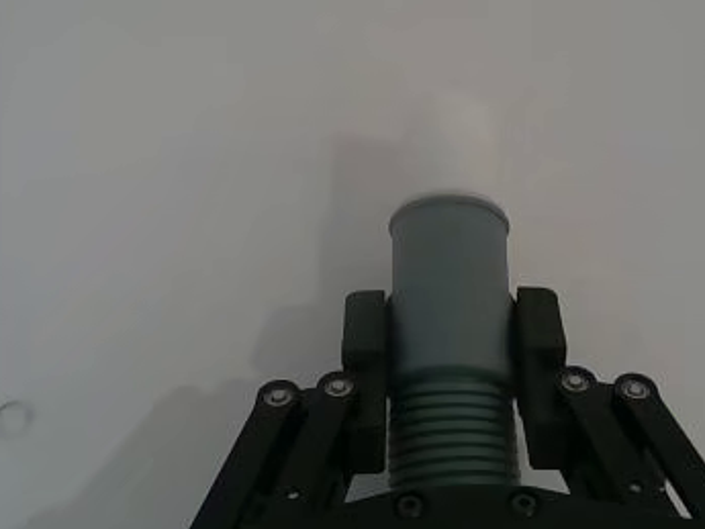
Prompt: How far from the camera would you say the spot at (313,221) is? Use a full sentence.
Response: The range from the camera to the spot at (313,221) is 19 cm.

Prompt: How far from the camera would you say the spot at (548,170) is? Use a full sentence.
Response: The range from the camera to the spot at (548,170) is 19 cm.

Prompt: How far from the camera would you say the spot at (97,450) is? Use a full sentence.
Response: The range from the camera to the spot at (97,450) is 16 cm.

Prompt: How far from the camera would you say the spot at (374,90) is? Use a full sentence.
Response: The range from the camera to the spot at (374,90) is 20 cm.

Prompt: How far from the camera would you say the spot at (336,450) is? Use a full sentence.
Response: The range from the camera to the spot at (336,450) is 14 cm.

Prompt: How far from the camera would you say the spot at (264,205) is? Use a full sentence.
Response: The range from the camera to the spot at (264,205) is 19 cm.

